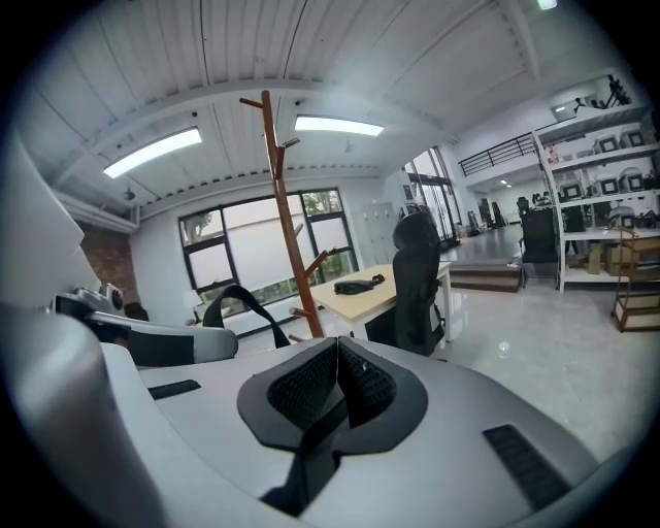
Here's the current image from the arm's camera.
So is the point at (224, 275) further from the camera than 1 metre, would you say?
yep

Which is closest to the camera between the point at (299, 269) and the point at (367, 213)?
the point at (299, 269)

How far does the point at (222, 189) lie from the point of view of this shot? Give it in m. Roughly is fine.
2.3 metres

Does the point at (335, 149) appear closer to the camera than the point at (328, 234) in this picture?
yep

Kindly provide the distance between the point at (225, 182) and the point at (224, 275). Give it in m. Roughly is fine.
1.7 metres

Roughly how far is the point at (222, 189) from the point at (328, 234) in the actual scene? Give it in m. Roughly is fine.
2.3 metres

